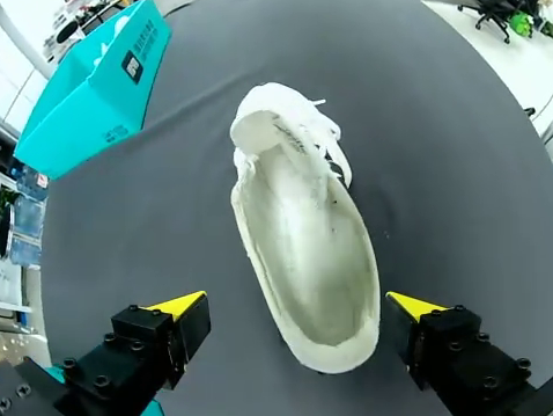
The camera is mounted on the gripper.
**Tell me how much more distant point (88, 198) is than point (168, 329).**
That's about 26.1 cm.

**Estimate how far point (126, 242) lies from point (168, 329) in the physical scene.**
About 27.2 cm, straight-line.

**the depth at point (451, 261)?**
The depth is 20.3 cm.

